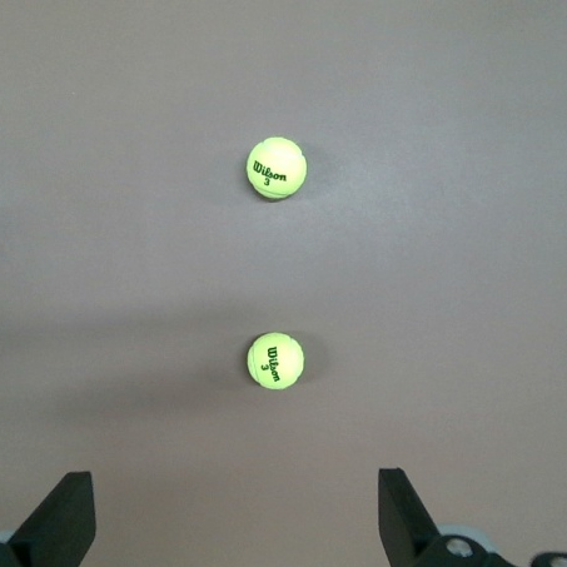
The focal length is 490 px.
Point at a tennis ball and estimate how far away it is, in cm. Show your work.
Location: (278, 163)
Opposite edges: (249, 181), (302, 155)
Size in the image = √((302 - 249)² + (181 - 155)²) = 59 px
Real size ≈ 6.7 cm
Depth = focal length × real size / size in the image = 490 × 6.7 / 59 = 55.6 cm
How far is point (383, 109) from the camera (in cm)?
59.0
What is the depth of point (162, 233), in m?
0.608
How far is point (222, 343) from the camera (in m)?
0.627
